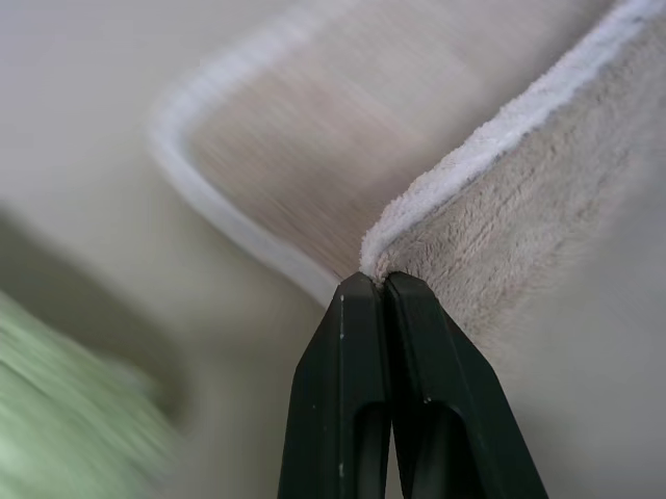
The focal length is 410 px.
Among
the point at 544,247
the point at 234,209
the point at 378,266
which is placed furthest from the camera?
the point at 234,209

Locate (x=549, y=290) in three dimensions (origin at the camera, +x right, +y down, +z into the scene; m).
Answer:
(0.063, 0.011, 0.120)

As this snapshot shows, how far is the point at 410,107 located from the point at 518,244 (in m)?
0.093

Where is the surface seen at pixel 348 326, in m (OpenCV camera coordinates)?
(0.002, 0.012, 0.069)

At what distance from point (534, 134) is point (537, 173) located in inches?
0.44

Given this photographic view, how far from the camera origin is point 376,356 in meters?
0.064

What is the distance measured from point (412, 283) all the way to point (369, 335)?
0.019m

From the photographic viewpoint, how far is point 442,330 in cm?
7.0

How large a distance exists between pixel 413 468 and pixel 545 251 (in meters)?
0.080

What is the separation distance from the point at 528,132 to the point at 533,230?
29mm

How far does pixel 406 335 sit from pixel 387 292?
15mm

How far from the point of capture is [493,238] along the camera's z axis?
0.105m

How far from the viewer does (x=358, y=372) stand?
0.201 feet

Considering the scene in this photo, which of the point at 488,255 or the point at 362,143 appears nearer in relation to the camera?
the point at 488,255

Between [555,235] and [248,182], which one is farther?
[248,182]

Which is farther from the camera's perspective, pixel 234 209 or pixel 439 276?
pixel 234 209

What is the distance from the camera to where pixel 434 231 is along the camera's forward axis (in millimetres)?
93

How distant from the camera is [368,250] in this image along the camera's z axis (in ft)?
0.284

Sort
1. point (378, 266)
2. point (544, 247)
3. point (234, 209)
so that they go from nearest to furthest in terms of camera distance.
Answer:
1. point (378, 266)
2. point (544, 247)
3. point (234, 209)

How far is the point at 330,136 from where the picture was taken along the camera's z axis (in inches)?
7.00

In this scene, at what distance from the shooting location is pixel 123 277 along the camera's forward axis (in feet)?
0.534

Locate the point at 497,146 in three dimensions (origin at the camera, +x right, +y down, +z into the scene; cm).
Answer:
(3.7, -2.5, 9.3)

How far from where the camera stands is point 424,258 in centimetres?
9.5
